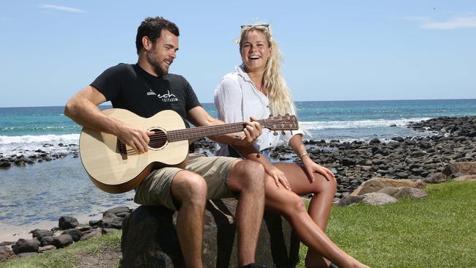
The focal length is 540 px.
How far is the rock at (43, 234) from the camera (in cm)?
969.5
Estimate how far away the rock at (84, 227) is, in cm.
1007.8
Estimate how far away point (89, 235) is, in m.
9.352
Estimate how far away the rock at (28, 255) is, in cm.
839.1
